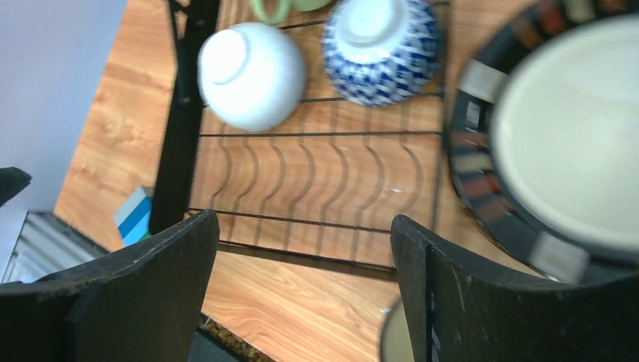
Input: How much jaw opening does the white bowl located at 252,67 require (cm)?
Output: Roughly 10.9 centimetres.
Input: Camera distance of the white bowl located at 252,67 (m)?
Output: Roughly 0.305 metres.
